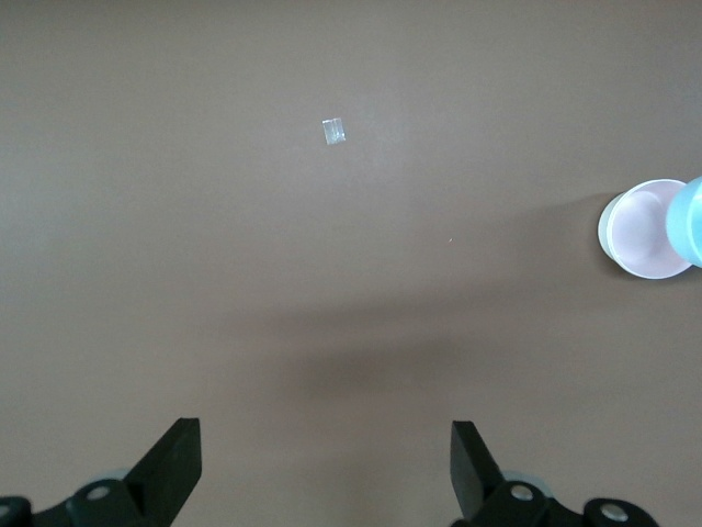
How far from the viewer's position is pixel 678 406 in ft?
1.899

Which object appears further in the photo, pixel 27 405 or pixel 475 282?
pixel 27 405

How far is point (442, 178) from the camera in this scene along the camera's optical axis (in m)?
0.545

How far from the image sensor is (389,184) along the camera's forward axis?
1.800ft

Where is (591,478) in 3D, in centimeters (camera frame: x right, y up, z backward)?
(33.8, -29.8, -59.9)

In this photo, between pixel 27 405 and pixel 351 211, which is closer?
pixel 351 211

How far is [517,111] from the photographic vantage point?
0.529 m

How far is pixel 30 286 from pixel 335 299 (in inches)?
16.79

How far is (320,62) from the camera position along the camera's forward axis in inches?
20.79

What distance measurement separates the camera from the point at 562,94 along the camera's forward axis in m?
0.524

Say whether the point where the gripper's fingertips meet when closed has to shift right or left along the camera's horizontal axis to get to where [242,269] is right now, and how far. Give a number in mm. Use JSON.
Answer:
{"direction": "left", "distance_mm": 140}

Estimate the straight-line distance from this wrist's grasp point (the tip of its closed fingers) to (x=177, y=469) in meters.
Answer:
0.056

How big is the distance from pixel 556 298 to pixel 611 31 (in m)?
0.334

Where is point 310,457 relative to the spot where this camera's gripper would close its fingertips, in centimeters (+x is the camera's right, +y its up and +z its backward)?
(-5.2, -21.0, -44.7)

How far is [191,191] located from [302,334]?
0.788 ft

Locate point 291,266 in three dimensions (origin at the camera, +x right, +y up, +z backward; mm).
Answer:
(-84, 3, -570)

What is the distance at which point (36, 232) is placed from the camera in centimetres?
57.4

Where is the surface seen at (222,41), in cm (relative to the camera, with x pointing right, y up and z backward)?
(-16.5, 28.4, -52.8)

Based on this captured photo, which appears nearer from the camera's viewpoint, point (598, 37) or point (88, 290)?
point (598, 37)

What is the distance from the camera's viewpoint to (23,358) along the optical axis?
0.605 m

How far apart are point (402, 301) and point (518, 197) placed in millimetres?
202

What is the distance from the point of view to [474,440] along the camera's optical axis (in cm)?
13.2

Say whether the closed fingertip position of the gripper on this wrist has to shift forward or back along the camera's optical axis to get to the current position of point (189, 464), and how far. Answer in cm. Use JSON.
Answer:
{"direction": "back", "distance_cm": 2.4}

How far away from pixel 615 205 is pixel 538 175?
0.097 meters

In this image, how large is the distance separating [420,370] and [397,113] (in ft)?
1.120
